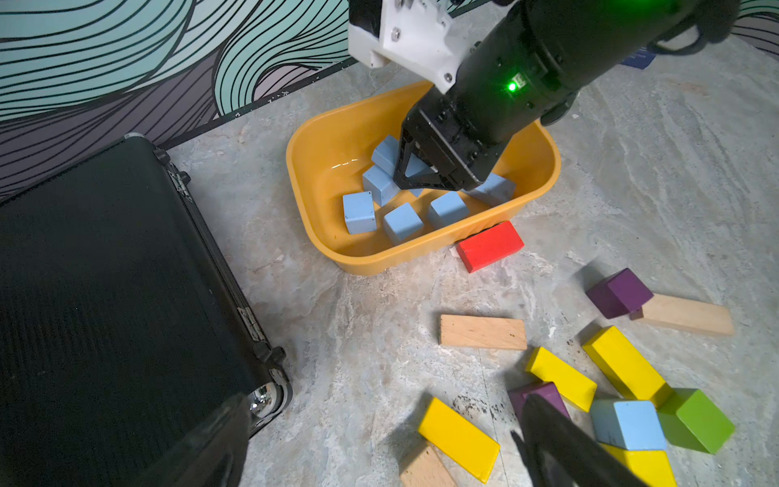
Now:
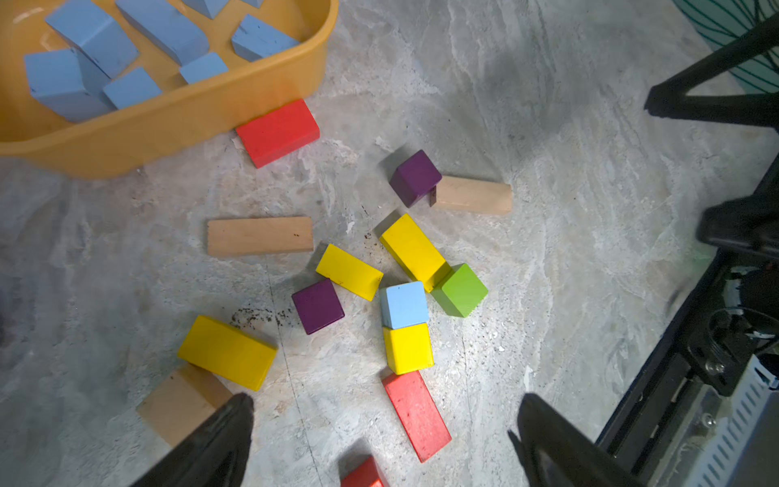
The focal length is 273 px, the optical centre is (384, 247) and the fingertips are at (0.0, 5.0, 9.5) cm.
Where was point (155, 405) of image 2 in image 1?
[414, 476]
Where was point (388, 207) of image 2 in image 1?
[587, 316]
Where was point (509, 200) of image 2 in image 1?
[729, 323]
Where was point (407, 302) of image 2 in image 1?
[638, 423]
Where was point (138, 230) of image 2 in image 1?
[384, 315]
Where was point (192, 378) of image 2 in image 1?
[439, 457]
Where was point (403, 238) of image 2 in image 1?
[615, 350]
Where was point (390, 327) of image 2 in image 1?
[619, 446]
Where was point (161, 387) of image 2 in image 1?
[419, 461]
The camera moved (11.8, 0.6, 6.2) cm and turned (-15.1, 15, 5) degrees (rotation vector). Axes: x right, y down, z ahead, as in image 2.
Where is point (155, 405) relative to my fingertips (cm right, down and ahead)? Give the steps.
Same point in image 1: (414, 476)
Lens distortion: small
With the camera's turn undone = (414, 476) rotated by (15.1, -15, -5) degrees = (357, 373)
Shift in x = 357 - 155 = 202 px
Pixels from centre = 357 - 384 = -27 px
Depth = (focal length * move right - pixels from centre * move ahead) / shift = (273 * 11.8 - (-27) * 6.2) / 202 = (3221.4 - (-167.4)) / 202 = 3388.8 / 202 = 16.8 cm
Right of the camera ~ -14.2 cm
Down from the camera ~ 9.1 cm
Offset = (right, down, depth) - fingertips = (-14.2, 9.1, 16.8) - (0.0, 5.0, 9.5) = (-14.2, 4.1, 7.3) cm
Between the fingers? no
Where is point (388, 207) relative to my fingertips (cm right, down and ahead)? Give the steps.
Same point in image 1: (587, 316)
Lens distortion: small
With the camera's turn undone = (587, 316) rotated by (15.1, -15, -5) degrees = (491, 226)
Shift in x = 491 - 388 = 103 px
Pixels from centre = 491 - 384 = 107 px
Depth = (focal length * move right - pixels from centre * move ahead) / shift = (273 * 11.8 - 107 * 6.2) / 103 = (3221.4 - 663.4) / 103 = 2558 / 103 = 24.8 cm
Right of the camera ~ 0.3 cm
Down from the camera ~ -3.5 cm
Offset = (right, down, depth) - fingertips = (0.3, -3.5, 24.8) - (0.0, 5.0, 9.5) = (0.3, -8.5, 15.3) cm
Between the fingers? no
